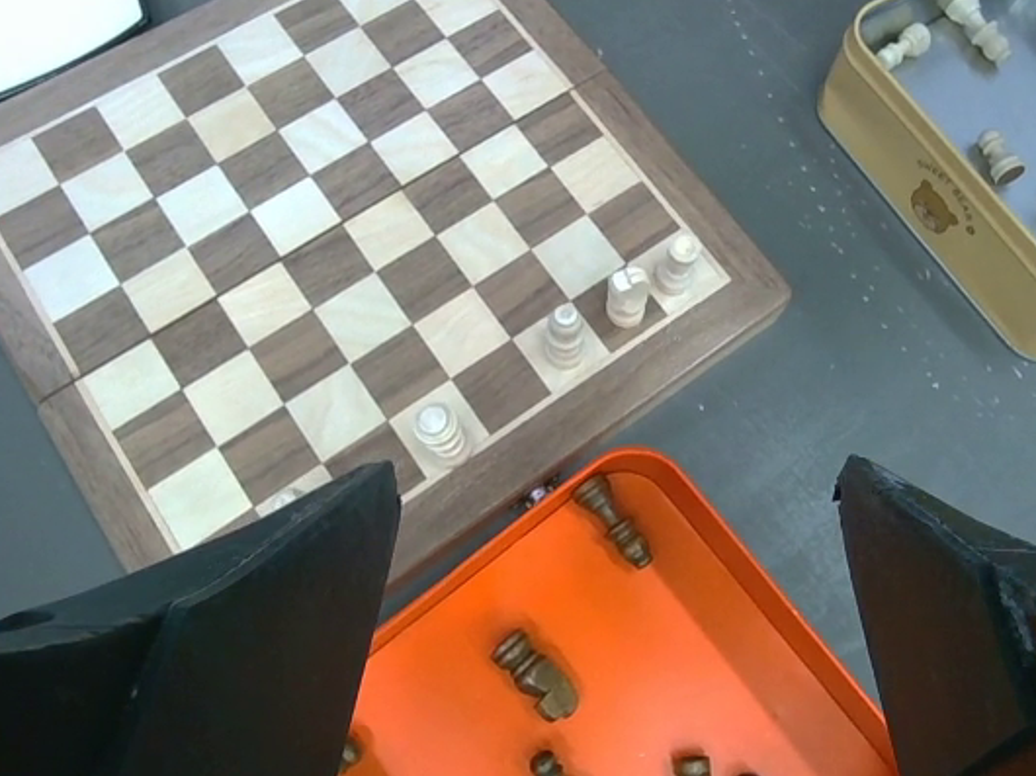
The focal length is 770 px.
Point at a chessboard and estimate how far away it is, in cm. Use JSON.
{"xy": [302, 219], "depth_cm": 33.6}
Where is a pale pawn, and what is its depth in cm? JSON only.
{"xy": [628, 284], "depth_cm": 29.8}
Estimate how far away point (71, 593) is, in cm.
30.9
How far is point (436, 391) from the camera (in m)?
0.317
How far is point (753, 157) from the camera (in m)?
0.387
